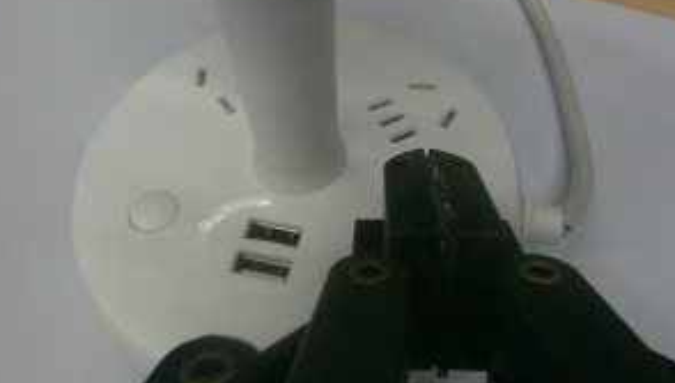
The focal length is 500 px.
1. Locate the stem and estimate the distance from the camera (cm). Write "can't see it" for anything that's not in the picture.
(269, 30), 8.8 centimeters
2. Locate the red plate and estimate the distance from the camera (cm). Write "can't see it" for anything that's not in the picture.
can't see it
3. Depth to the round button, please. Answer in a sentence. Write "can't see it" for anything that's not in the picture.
The image puts the round button at a depth of 12.7 centimeters.
